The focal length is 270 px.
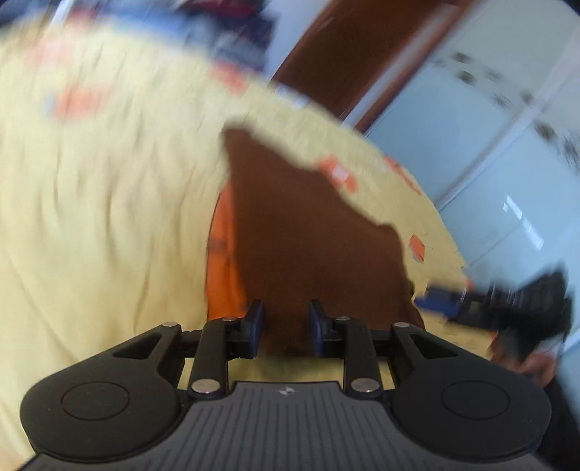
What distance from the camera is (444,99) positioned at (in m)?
1.070

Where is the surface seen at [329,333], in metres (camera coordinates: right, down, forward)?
(0.017, 0.036, 0.101)

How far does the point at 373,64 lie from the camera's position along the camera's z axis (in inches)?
85.12

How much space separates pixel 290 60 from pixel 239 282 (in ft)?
8.121

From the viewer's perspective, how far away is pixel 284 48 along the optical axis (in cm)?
195.6

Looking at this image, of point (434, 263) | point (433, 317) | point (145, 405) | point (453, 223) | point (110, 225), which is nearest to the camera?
point (145, 405)

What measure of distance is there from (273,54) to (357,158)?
2.027 metres

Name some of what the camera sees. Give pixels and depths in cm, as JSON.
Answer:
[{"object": "yellow bedspread", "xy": [109, 217], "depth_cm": 17.7}, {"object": "orange cloth", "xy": [223, 261], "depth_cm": 21.4}]

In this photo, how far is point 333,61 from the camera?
82.84 inches

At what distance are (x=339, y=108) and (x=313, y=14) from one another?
1.058m

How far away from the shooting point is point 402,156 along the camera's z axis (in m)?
1.277

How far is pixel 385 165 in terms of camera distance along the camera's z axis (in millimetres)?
728

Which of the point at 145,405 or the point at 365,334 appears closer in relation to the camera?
the point at 145,405

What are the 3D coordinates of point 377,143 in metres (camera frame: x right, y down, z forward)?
(0.548, -0.573, 1.456)

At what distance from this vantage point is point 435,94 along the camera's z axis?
112.3cm

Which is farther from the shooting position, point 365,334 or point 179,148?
point 179,148

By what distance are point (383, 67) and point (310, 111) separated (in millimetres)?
2268

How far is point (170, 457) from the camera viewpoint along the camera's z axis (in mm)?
35
